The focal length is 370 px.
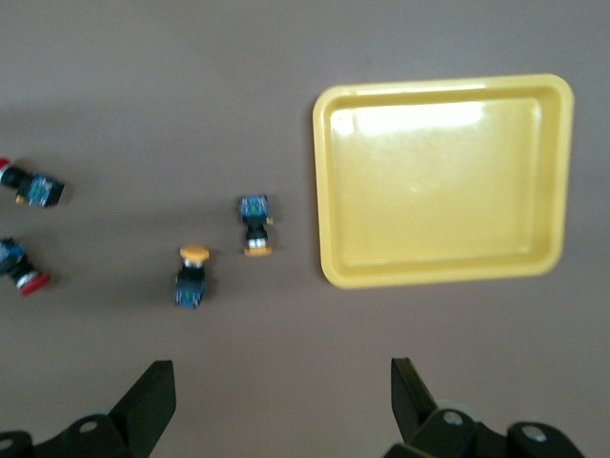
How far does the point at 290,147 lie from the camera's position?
496 mm

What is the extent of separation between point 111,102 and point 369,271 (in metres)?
0.41

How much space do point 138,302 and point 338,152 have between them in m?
0.36

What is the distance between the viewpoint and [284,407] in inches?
22.56

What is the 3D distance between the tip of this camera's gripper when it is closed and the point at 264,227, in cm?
36.2

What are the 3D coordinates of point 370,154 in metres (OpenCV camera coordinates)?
(0.085, -0.103, 0.499)

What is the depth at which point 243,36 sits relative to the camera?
468 mm

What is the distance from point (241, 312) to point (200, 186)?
19.0 centimetres

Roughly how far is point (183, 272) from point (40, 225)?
0.700ft

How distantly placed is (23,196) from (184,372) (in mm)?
329

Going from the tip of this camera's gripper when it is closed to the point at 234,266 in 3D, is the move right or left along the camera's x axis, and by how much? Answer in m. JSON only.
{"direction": "left", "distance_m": 0.092}

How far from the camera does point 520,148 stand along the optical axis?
1.647 ft

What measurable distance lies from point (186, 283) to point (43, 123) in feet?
0.93

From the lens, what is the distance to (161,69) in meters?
0.47

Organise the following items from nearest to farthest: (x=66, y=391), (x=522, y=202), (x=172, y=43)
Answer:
(x=172, y=43)
(x=522, y=202)
(x=66, y=391)

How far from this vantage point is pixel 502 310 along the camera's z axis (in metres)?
0.55

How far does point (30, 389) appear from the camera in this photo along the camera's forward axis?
1.827 ft

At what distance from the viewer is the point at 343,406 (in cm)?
57.5

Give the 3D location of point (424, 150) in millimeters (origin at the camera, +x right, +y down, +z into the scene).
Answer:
(159, -109, 499)

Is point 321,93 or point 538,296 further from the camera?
point 538,296

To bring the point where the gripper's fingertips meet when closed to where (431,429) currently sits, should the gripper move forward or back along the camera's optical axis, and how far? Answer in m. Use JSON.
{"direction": "back", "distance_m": 0.064}

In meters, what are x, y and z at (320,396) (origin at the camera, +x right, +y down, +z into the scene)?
(0.021, 0.257, 0.571)

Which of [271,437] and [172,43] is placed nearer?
[172,43]

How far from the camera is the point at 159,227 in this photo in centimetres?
51.4

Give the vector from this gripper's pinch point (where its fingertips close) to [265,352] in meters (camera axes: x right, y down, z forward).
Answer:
(-0.052, 0.123, 0.391)

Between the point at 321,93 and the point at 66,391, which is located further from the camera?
the point at 66,391

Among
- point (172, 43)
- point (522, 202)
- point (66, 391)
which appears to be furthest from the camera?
point (66, 391)
